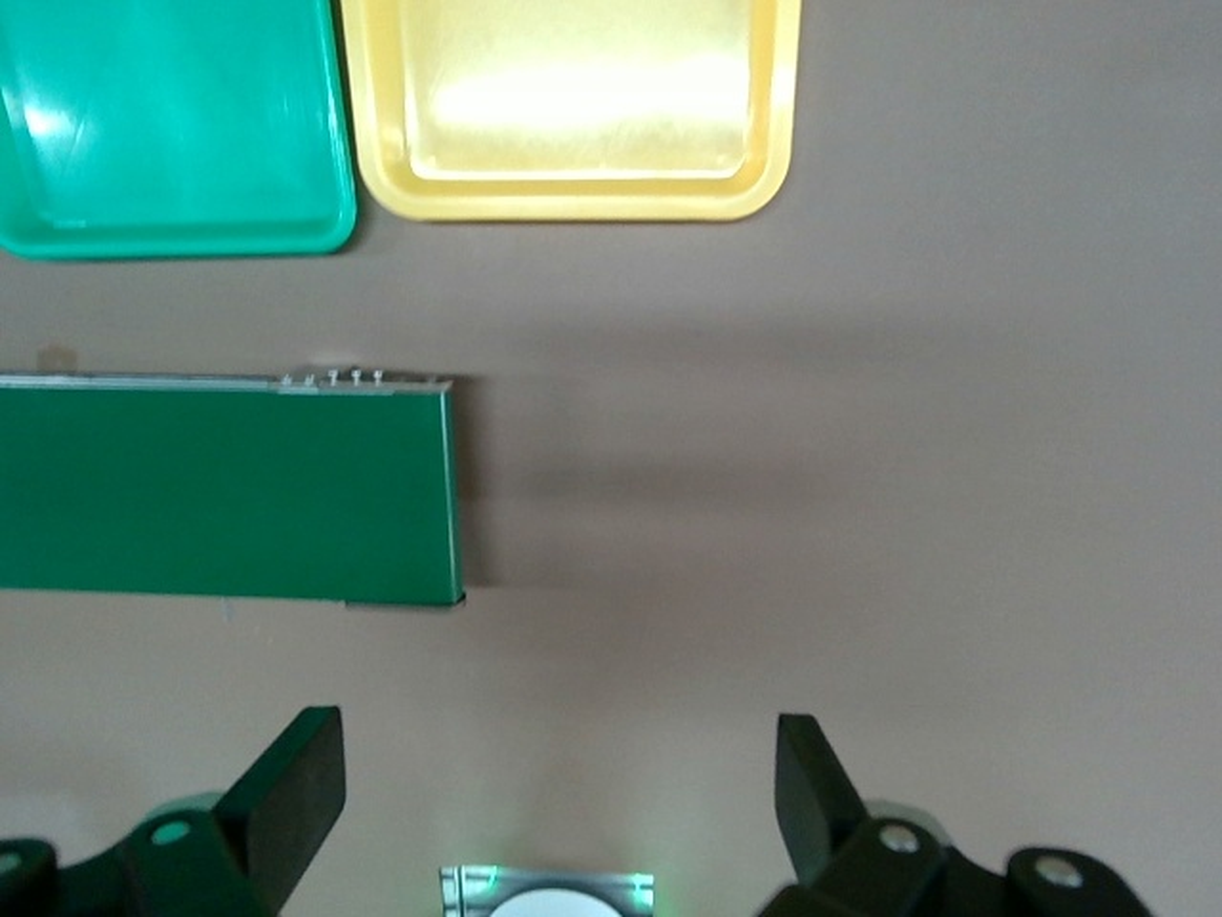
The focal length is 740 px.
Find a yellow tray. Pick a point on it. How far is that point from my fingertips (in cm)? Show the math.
Where the fingertips would meet: at (567, 730), depth ≈ 16.4 cm
Yellow tray: at (503, 109), depth ≈ 46.6 cm
Forward = object depth − fingertip depth = 46.6 − 16.4 = 30.2 cm
Right of the fingertips ≈ -6.1 cm
Down from the fingertips ≈ -28.3 cm
Straight-line distance = √(forward² + right² + down²) = √(30.2² + (-6.1)² + (-28.3)²) = 41.8 cm
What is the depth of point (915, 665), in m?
0.581
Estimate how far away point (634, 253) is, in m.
0.490
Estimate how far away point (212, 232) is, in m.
0.488
